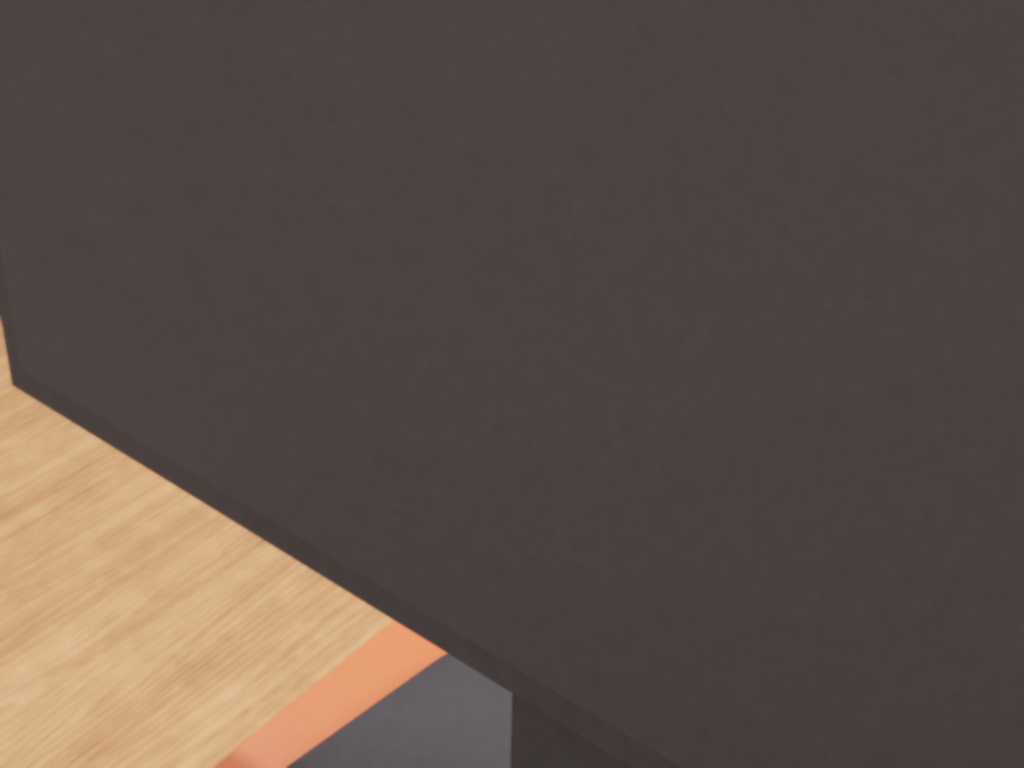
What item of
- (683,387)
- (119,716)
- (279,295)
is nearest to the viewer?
(683,387)

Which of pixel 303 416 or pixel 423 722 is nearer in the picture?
pixel 303 416

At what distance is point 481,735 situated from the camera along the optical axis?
554 mm

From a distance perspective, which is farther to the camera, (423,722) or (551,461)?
(423,722)

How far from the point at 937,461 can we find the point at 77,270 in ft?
1.055

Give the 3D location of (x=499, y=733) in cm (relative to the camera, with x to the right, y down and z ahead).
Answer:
(-0.4, 12.5, 55.6)

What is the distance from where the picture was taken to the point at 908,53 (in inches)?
11.57

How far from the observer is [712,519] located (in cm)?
37.6

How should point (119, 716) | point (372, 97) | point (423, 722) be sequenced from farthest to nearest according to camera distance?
point (119, 716) > point (423, 722) > point (372, 97)

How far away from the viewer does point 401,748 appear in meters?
0.548

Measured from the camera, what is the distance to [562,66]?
35.3 centimetres

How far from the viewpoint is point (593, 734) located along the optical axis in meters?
0.441

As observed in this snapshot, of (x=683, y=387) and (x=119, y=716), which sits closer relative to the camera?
(x=683, y=387)

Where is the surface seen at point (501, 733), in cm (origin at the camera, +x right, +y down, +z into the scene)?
(-0.4, 12.5, 55.6)

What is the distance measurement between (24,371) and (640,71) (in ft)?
1.101

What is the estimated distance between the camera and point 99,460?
1.909 m

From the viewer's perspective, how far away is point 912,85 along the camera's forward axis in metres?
0.296

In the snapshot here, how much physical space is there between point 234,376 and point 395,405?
7.5 centimetres

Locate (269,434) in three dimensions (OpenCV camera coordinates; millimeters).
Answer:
(-77, 16, 493)

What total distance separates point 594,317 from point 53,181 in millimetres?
233

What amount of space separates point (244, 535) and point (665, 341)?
1473mm

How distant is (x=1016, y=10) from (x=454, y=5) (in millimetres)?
140

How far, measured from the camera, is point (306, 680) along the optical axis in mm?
1578
